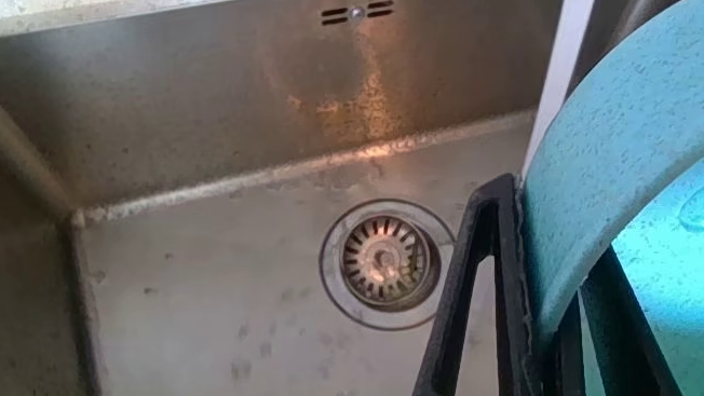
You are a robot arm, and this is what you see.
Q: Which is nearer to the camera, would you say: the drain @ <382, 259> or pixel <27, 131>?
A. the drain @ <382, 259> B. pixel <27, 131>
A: B.
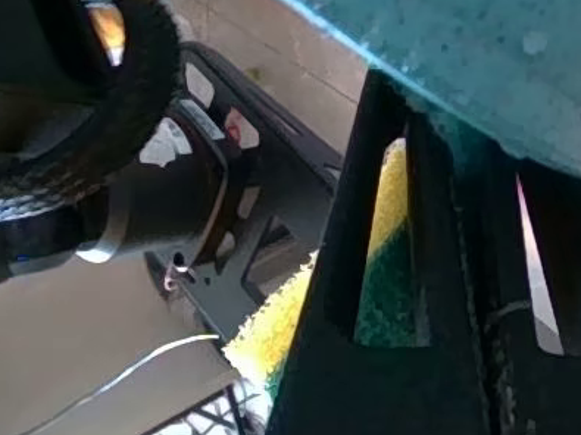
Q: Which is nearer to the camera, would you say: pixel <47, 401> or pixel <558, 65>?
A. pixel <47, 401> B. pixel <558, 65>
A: B.
